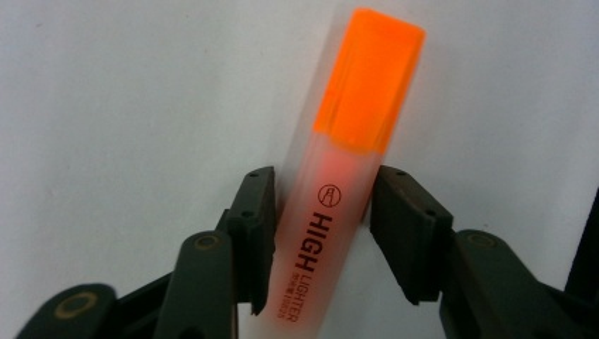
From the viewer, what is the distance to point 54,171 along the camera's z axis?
10.9cm

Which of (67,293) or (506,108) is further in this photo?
(506,108)

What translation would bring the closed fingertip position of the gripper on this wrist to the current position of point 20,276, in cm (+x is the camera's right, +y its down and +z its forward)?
(-11.3, 3.2, 0.0)

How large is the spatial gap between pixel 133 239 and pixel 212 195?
0.111ft

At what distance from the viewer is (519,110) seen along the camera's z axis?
10.4 centimetres

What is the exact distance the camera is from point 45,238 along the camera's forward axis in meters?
0.11

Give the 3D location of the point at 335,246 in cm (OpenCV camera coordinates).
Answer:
(1.2, 2.5, 9.9)

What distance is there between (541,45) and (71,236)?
0.18m

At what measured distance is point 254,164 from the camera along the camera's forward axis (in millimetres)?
108

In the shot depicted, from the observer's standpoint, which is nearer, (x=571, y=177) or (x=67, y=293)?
(x=67, y=293)

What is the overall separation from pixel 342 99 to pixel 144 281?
9.6cm

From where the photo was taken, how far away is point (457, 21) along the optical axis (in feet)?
0.33

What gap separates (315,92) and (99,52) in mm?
76

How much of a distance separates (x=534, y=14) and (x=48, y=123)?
0.559 feet

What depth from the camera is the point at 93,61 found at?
0.10 m

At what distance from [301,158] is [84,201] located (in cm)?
8.0

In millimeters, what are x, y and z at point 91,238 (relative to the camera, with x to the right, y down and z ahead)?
(-76, 25, 111)

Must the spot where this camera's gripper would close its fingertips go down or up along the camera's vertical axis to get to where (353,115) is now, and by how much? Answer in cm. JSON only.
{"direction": "up", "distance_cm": 2.4}

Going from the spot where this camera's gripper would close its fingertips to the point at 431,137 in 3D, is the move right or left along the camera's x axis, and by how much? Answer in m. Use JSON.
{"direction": "right", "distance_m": 0.036}

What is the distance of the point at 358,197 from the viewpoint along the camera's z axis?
0.300 feet

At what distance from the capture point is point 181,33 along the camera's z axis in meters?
0.10

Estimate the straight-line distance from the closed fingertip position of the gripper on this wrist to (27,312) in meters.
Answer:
0.12

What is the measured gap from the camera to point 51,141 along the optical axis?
4.26 inches

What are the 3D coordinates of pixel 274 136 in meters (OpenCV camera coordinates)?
(-0.009, -0.012, 0.106)
